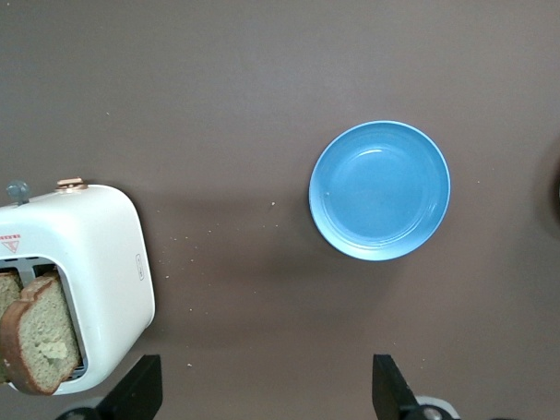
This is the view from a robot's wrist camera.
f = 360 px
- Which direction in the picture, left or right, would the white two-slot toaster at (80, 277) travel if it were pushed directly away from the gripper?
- left
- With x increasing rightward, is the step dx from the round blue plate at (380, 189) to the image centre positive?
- no
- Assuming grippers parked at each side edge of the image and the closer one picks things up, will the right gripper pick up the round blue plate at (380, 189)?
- yes
